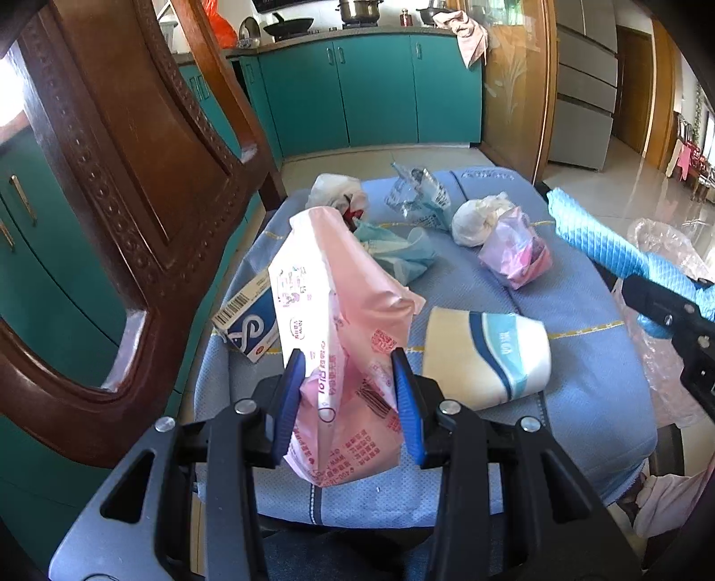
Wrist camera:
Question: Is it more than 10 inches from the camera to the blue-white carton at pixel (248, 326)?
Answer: No.

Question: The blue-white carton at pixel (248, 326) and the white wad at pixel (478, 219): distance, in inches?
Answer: 9.0

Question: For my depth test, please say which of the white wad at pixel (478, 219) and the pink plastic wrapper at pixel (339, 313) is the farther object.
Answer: white wad

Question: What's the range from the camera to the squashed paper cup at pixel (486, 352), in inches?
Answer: 6.0

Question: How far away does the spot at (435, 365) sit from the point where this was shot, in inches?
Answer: 6.2

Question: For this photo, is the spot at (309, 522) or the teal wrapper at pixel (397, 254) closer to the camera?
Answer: spot at (309, 522)

